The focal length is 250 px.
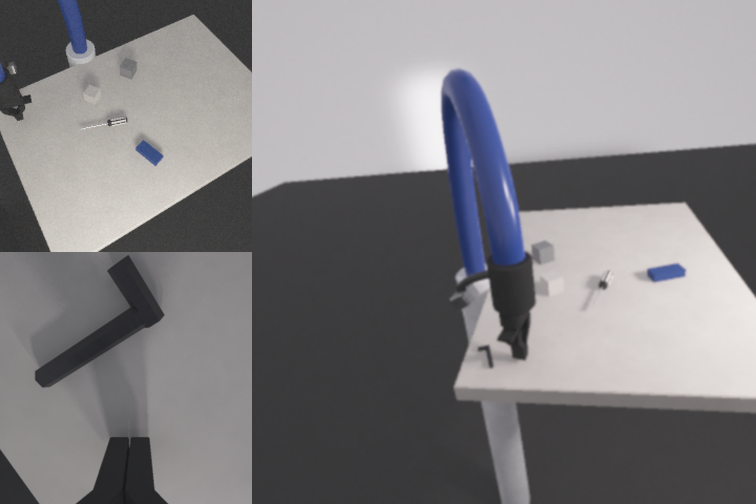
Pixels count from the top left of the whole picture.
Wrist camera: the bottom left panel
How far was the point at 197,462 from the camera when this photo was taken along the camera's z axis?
4.66 inches

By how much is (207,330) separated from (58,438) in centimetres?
8.1

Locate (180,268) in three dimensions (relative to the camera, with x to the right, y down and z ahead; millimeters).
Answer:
(17, -35, 80)

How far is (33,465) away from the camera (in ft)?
0.422

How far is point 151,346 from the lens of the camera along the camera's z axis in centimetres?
9.3

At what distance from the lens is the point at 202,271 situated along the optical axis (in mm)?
80

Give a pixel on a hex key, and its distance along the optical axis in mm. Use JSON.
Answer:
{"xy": [111, 331], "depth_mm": 85}

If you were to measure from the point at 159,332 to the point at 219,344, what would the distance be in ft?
0.073

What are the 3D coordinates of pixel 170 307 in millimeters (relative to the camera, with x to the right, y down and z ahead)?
(15, -24, 86)

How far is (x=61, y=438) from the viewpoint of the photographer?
119 millimetres

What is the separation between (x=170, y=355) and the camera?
0.309ft

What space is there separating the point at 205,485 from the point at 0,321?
0.118 meters

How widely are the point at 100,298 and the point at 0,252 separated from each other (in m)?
0.033

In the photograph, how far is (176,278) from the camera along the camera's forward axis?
82mm

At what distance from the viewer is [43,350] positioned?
9.9 centimetres
